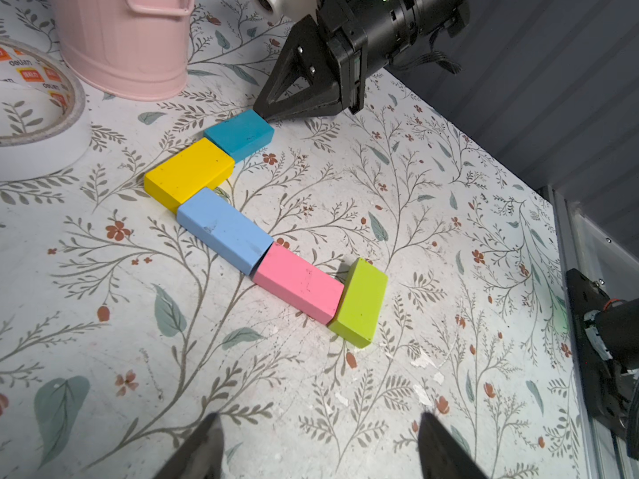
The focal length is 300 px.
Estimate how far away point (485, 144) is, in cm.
55.9
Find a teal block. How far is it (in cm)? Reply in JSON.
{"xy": [238, 135], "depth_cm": 25.1}
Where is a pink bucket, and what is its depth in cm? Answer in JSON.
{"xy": [123, 34], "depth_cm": 20.3}
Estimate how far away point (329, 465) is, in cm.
17.2
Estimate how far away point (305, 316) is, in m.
0.212
